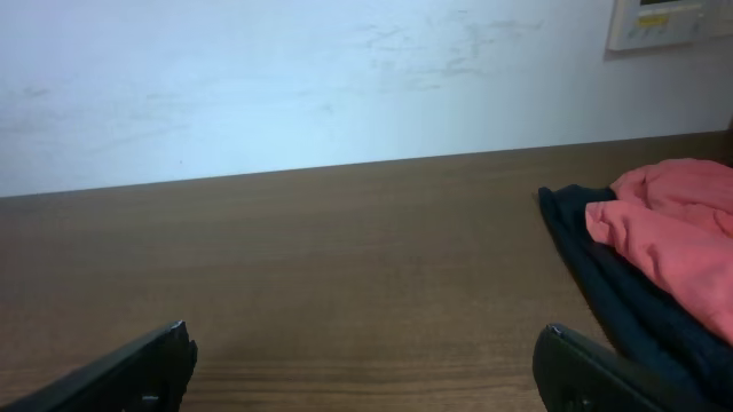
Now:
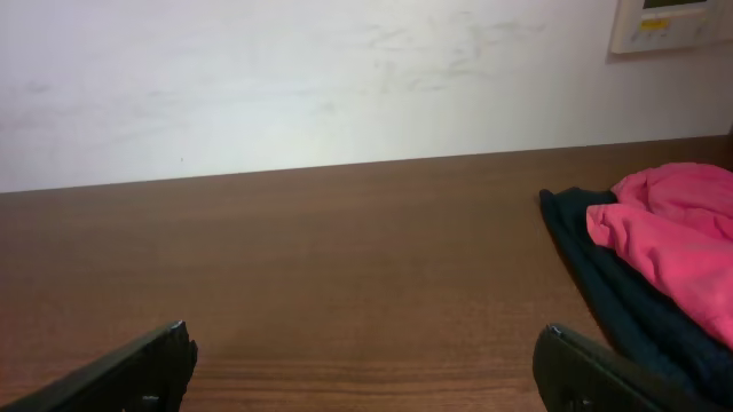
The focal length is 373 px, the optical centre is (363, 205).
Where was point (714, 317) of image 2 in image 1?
[713, 313]
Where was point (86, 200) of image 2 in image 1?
[86, 204]
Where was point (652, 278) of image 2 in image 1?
[651, 275]
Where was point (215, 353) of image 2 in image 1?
[216, 354]
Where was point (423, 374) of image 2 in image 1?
[423, 374]
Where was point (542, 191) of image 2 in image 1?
[541, 189]
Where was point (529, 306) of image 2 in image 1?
[529, 304]
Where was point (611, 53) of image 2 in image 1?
[608, 50]
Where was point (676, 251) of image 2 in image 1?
[675, 247]
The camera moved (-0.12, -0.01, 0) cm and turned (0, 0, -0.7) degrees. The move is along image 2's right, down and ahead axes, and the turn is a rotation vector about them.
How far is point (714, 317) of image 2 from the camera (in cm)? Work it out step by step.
In image 1: (713, 313)
Lens distortion: small
Corrected for the turn = (713, 313) rotated by (0, 0, 0.7) degrees = (712, 317)
Parallax in x = 712 - 714 = -2 px, too small to triangulate
Estimated depth ≈ 24.8 cm
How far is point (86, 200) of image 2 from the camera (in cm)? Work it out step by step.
In image 1: (86, 204)
Lens distortion: small
Corrected for the turn = (86, 204) rotated by (0, 0, 0.7) degrees = (86, 201)
Parallax in y = 201 - 200 = 1 px, too small to triangulate
Estimated depth ≈ 61.0 cm
